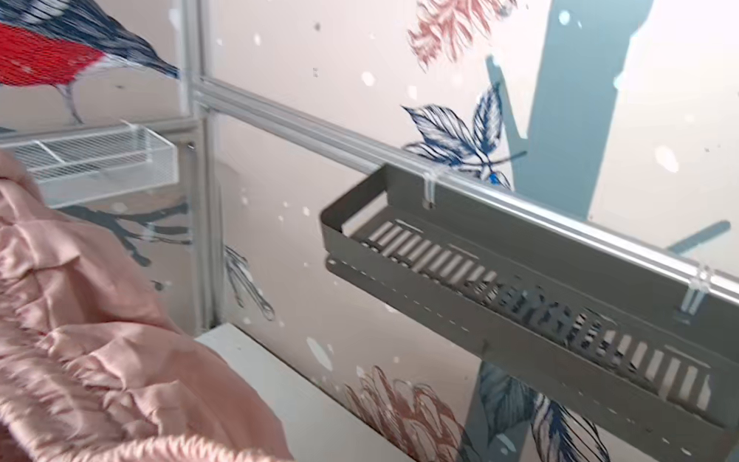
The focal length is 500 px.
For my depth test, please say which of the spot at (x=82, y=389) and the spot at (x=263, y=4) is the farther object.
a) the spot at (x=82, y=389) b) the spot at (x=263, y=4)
b) the spot at (x=263, y=4)
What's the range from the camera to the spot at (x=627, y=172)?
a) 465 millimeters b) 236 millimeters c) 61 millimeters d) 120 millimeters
a) 465 millimeters
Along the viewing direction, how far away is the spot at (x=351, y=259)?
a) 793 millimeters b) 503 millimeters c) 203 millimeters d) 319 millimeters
b) 503 millimeters
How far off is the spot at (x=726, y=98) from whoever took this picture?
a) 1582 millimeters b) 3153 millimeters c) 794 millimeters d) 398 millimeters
d) 398 millimeters
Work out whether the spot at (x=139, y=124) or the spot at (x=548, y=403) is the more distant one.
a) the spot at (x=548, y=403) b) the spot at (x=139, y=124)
b) the spot at (x=139, y=124)
